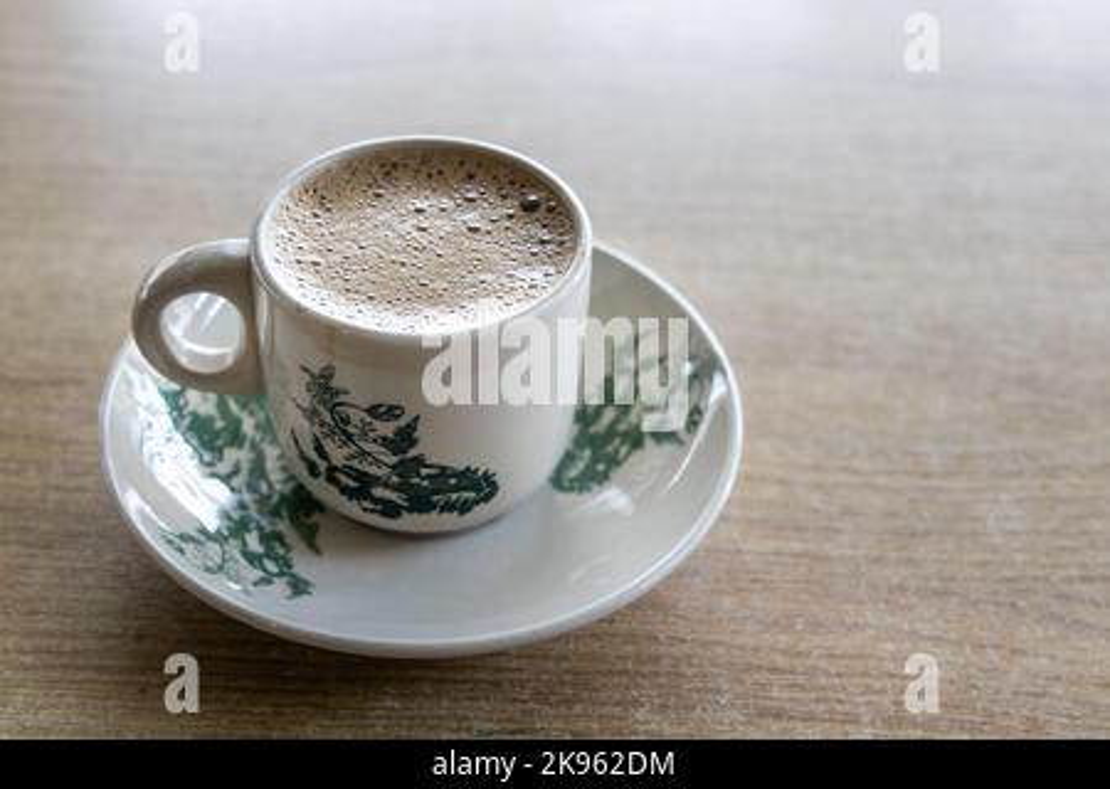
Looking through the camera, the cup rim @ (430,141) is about 47.2 cm away.
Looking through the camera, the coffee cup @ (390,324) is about 42.7 cm away.
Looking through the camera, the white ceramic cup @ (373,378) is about 42.1 cm away.
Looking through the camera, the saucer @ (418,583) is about 44.5 cm away.
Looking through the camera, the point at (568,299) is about 43.4 cm away.
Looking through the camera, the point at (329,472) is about 44.7 cm away.
